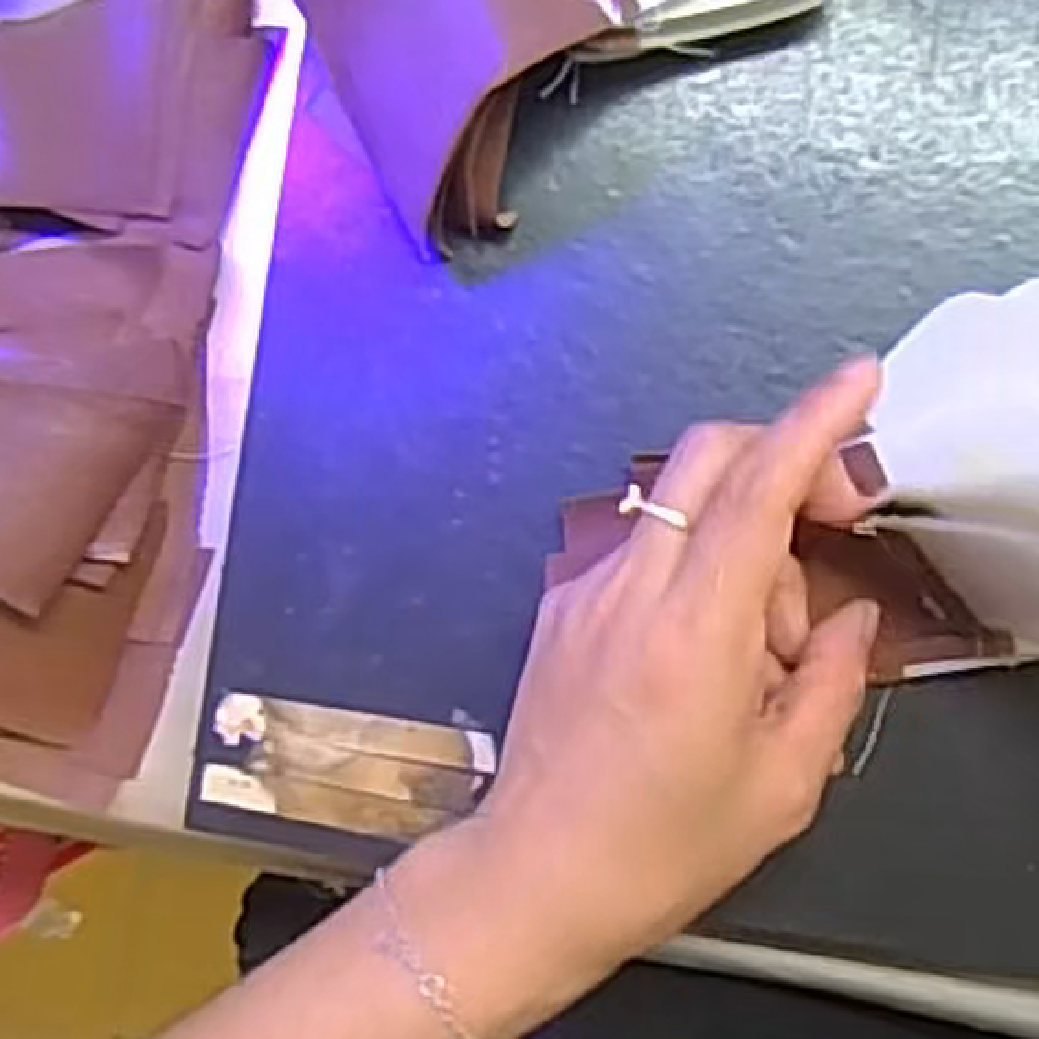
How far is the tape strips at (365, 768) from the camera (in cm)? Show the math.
Edge pixels: (211, 739), (490, 783)
True size ≈ 7.6 cm
Apparent size = √((490 - 211)² + (783 - 739)²) = 282 px
Focal length ≈ 1420 px
Depth = focal length × true size / apparent size = 1420 × 7.6 / 282 = 38.3 cm
